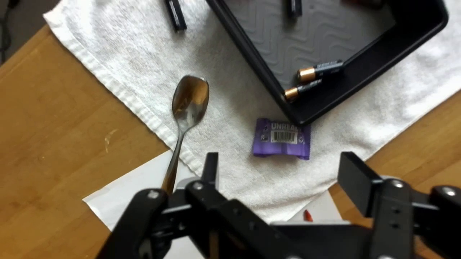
Input: If the small wrapped packet @ x=282, y=145 is dragged toward the battery @ x=176, y=14, which side of the small wrapped packet @ x=282, y=145 leads, left or right?
Output: Left
Input: To tow the small wrapped packet @ x=282, y=145 over to the battery @ x=176, y=14, which way should the robot drag it, left or right?
Output: Left
